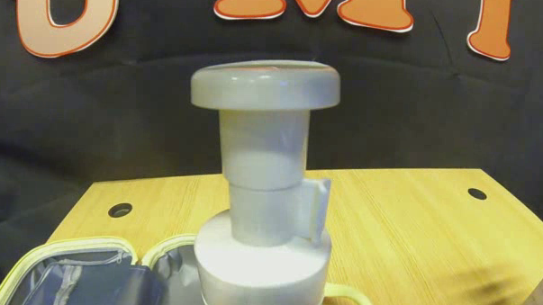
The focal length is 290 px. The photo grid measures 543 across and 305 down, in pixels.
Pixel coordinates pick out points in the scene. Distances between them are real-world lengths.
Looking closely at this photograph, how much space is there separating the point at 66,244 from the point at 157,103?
35.7cm

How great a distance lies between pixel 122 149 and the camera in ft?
2.03

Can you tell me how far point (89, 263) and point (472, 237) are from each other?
0.71 m

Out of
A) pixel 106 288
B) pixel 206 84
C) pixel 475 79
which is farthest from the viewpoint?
pixel 475 79

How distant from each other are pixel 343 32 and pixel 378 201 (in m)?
0.40

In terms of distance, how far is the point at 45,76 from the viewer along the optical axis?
0.47 meters

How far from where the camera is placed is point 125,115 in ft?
1.86

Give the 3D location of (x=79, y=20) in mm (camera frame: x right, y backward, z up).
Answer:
(-356, -413, 318)

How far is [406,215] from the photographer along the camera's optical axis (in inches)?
20.98

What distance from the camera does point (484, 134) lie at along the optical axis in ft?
2.16

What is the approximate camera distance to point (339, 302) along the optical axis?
335 mm

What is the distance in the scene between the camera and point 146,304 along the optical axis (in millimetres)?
280

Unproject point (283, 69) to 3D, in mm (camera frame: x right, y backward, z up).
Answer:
(3, -64, 22)

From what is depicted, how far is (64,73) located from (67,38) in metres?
0.09

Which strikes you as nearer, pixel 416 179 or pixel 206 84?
pixel 206 84

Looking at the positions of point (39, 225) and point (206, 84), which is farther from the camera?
point (39, 225)

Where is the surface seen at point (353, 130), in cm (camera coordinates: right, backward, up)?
(18.3, -63.1, 6.2)

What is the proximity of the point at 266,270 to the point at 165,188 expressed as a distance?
2.087 feet

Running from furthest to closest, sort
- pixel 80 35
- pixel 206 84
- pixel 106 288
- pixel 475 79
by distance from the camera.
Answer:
pixel 475 79, pixel 80 35, pixel 106 288, pixel 206 84

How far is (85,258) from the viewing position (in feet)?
1.18

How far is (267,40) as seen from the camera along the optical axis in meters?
0.51

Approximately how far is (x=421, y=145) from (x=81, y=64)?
0.81 metres

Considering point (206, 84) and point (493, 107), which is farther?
point (493, 107)
